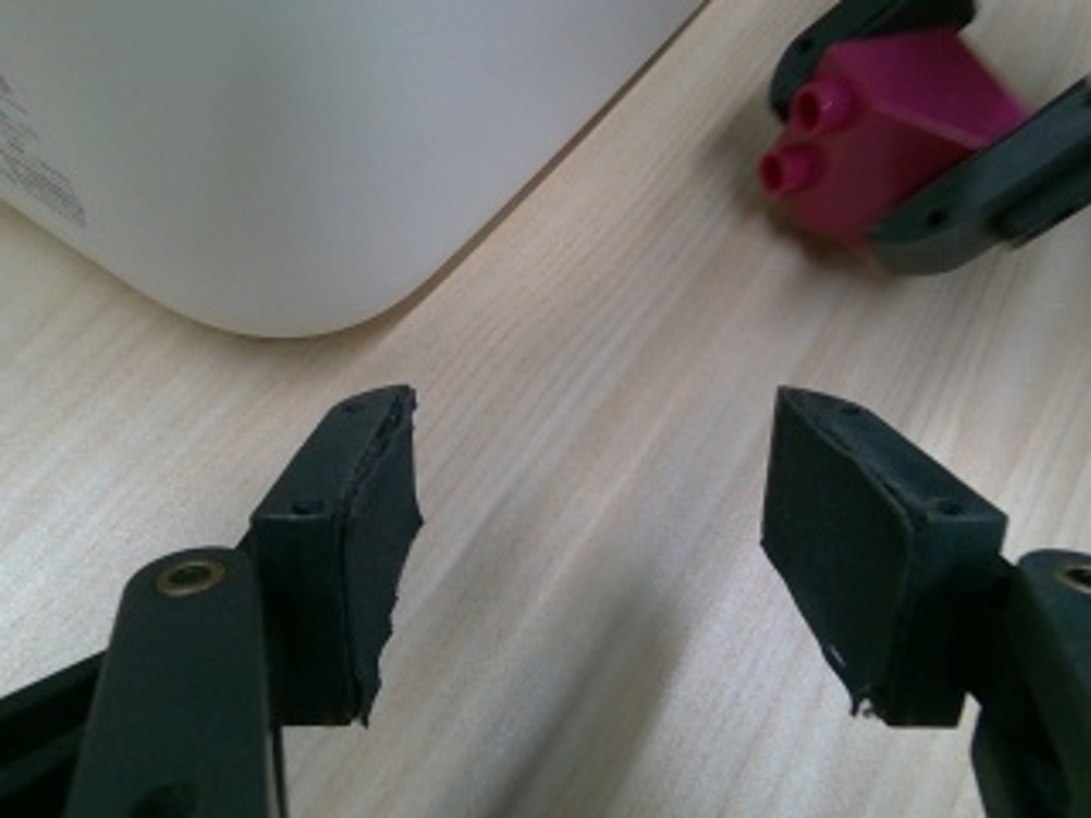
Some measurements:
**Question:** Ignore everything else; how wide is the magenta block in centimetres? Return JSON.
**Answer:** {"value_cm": 3.0}

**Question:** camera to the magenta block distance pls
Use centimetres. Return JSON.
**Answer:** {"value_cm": 13.1}

